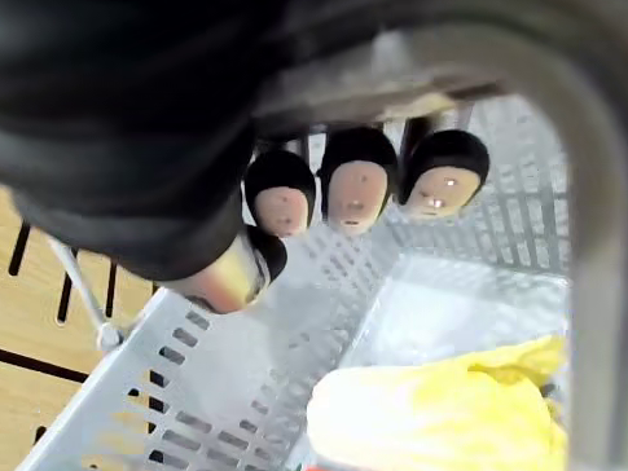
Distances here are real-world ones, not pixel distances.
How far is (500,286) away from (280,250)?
0.246 metres

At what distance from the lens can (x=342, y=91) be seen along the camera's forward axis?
0.064 meters

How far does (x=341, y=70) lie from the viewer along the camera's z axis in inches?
2.41

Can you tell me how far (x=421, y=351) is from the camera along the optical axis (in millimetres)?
312

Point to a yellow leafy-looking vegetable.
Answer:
[457,434]

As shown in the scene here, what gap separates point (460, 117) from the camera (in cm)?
10.6

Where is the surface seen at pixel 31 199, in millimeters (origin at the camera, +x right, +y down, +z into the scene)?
(-44, -6, 57)

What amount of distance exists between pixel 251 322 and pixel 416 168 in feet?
0.603

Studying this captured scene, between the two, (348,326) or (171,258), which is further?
(348,326)

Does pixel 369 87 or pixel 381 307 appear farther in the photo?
pixel 381 307

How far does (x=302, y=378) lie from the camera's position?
307 mm

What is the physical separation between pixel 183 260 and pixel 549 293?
11.46 inches

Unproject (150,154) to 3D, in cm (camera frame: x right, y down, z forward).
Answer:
(-2.3, -1.1, 5.3)

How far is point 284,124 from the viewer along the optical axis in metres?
0.074

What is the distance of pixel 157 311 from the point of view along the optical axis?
18.0 cm

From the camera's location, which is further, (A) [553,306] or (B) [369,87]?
(A) [553,306]

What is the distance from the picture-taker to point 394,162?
0.101m

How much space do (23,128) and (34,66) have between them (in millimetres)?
10
